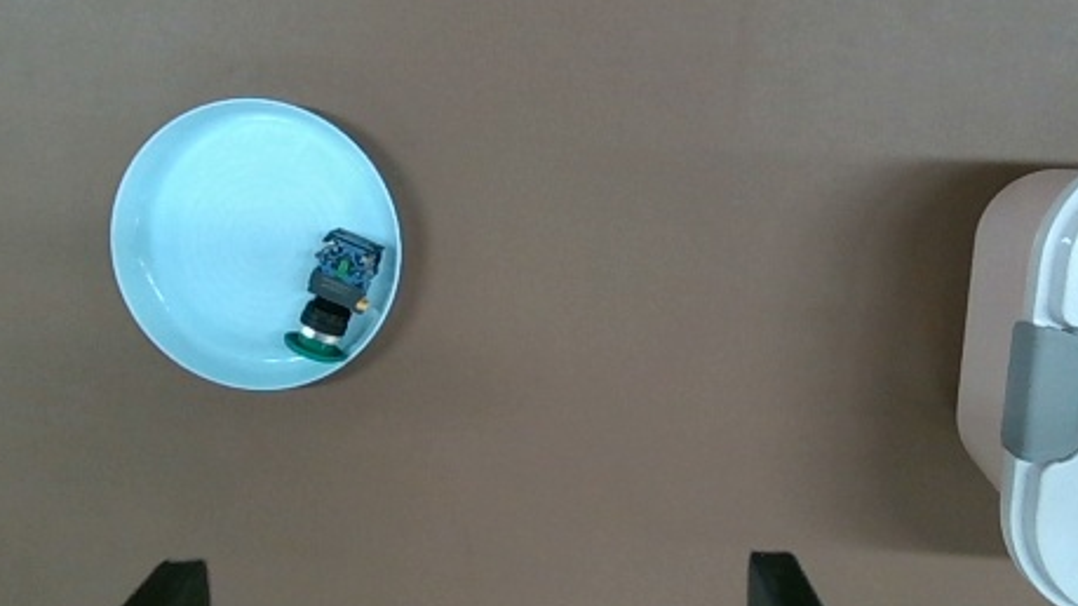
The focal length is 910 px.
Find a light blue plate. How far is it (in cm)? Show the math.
Location: (231, 196)
Edges: (111, 244), (400, 244)
Size in the image = 400 - 111 = 289 px
Real size ≈ 18.3 cm
Distance = focal length × real size / size in the image = 910 × 18.3 / 289 = 57.6 cm
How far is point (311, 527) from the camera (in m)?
0.610
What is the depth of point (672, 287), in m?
0.576
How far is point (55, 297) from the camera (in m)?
0.599
